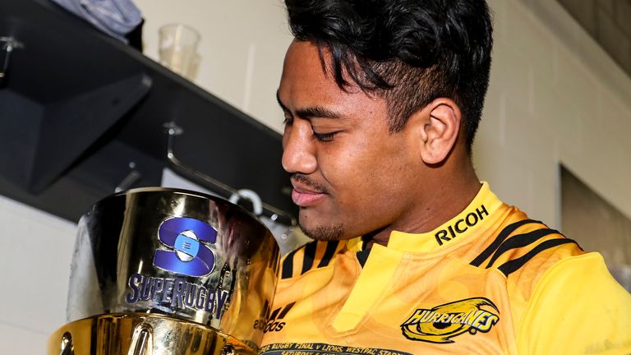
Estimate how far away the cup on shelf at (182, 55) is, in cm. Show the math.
Edge pixels: (181, 23), (181, 76)
Real size ≈ 8.5 cm
Apparent size = 76 − 23 = 53 px
Focal length ≈ 920 px
Depth = focal length × real size ÷ apparent size = 920 × 8.5 ÷ 53 = 147.5 cm
